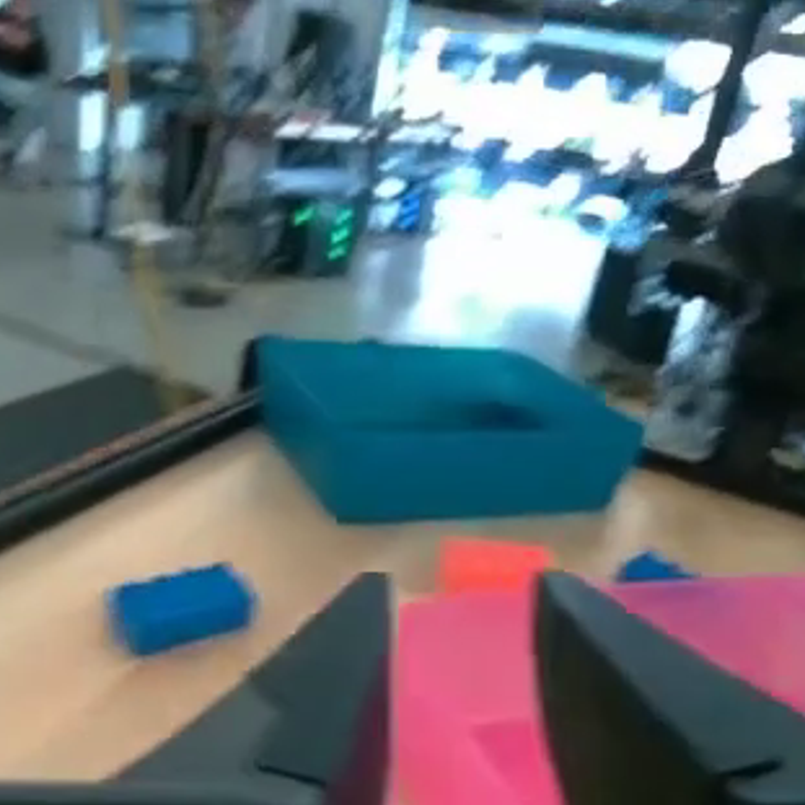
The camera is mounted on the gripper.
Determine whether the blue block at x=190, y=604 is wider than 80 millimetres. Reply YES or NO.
NO
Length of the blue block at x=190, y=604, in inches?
Around 2.6 inches
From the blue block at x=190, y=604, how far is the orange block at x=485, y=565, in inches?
Around 6.9 inches
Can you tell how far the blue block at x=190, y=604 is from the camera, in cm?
Around 39.9 centimetres
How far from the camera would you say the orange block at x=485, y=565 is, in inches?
Around 19.2 inches
